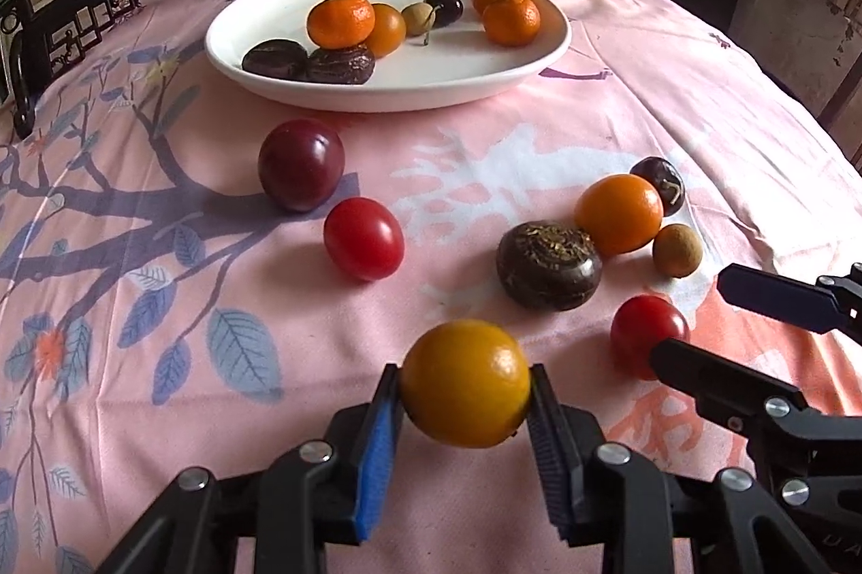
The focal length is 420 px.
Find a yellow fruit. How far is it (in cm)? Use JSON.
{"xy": [464, 375], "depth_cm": 10.0}
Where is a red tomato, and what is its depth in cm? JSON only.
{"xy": [361, 233], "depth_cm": 14.8}
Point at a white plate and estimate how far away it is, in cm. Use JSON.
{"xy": [460, 67], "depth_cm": 24.9}
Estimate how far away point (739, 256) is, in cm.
19.4
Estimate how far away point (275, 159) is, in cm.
15.7
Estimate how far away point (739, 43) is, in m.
1.15
